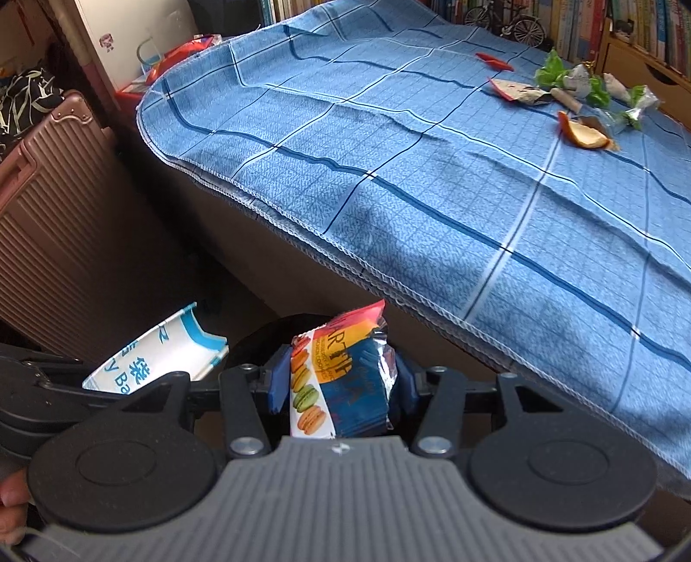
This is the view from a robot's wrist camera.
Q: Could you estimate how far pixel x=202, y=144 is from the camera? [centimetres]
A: I'd say 30.1cm.
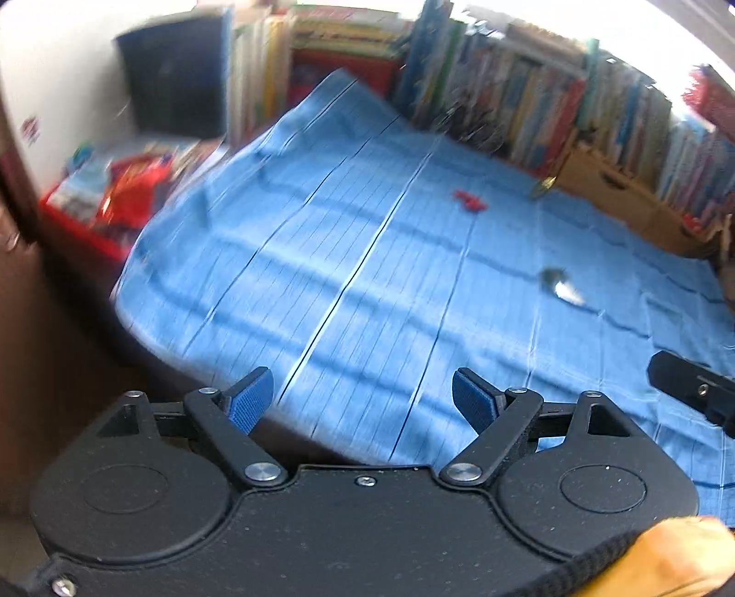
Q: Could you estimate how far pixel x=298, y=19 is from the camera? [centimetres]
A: I'd say 53.5cm.
